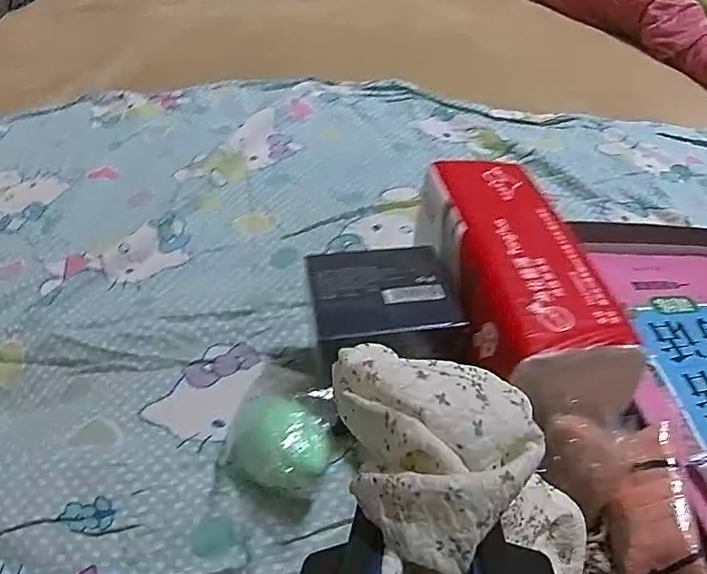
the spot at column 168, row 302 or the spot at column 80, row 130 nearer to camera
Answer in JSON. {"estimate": "spot at column 168, row 302"}
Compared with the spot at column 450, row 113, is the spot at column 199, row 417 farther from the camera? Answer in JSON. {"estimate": false}
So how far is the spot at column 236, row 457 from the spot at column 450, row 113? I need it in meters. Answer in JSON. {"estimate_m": 0.449}
